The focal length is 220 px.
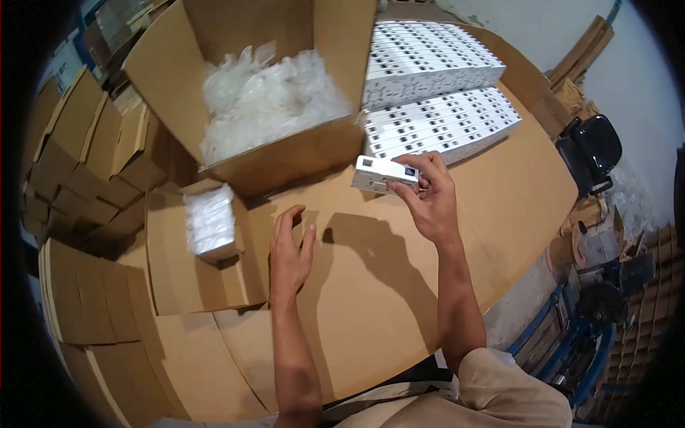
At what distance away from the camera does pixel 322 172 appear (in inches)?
18.09

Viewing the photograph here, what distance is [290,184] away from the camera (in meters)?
0.447

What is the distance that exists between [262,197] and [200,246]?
175 mm

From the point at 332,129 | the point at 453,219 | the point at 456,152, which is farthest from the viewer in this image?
the point at 456,152

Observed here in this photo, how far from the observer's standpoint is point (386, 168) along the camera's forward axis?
28.5 cm

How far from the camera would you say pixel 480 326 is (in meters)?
0.276

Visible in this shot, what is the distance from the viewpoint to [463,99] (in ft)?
1.635

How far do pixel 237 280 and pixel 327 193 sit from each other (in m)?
0.263

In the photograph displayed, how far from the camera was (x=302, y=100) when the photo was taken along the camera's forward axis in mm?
463

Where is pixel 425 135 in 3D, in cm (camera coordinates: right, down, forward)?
(14.4, -13.5, 43.1)

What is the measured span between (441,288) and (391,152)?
0.258m

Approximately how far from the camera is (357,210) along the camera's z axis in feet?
1.569

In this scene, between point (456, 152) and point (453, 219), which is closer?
point (453, 219)

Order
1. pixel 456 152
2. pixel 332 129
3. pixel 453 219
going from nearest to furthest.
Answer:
pixel 453 219 → pixel 332 129 → pixel 456 152

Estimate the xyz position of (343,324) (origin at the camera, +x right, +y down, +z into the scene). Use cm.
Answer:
(-2.5, 22.6, 34.9)

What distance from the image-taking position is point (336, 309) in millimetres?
361

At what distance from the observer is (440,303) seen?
0.315 metres

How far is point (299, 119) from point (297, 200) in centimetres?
16.4

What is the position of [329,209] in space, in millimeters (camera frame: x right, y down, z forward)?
(-57, 20, 447)

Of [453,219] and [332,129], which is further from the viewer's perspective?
[332,129]

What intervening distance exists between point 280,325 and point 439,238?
0.876 ft

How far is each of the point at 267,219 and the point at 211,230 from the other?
0.430 feet
